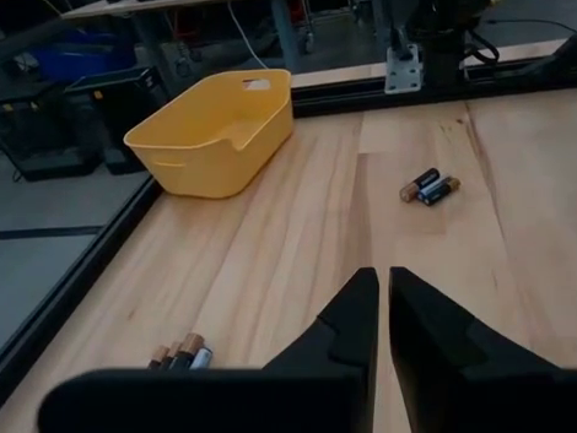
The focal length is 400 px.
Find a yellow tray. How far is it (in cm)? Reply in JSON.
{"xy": [221, 107], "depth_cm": 58.4}
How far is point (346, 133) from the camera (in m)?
0.532
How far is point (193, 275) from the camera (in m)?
0.372
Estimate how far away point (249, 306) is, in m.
0.331
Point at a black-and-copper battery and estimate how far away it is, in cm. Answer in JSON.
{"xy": [409, 191], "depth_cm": 39.7}
